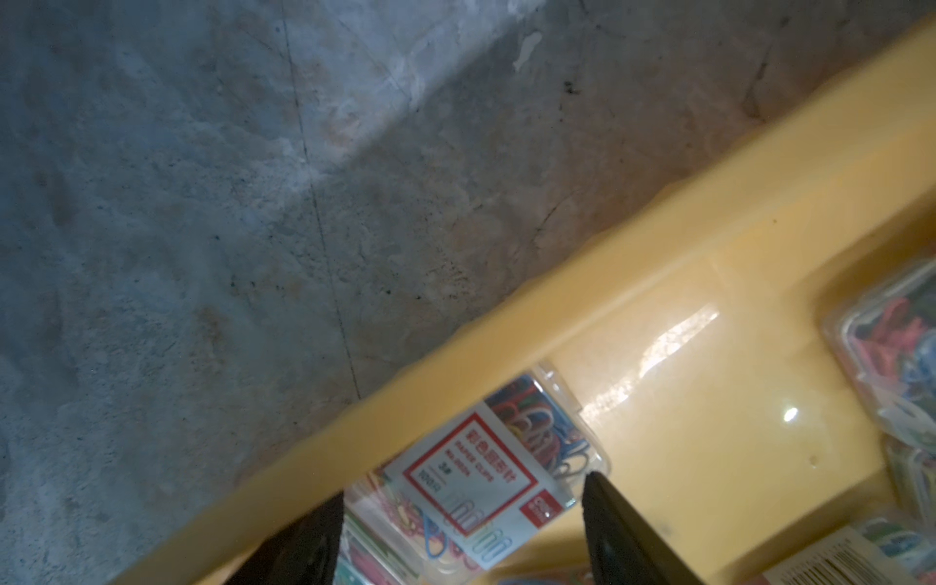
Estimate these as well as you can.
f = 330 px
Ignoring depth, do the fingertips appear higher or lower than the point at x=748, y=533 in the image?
higher
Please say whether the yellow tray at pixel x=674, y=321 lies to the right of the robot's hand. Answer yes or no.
yes
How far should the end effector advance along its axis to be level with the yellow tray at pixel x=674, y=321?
0.033 m
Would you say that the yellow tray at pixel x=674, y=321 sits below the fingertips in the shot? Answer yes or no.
no
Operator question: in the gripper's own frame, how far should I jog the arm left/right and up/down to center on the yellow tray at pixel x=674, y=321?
0.072 m to the right, then 0.032 m up
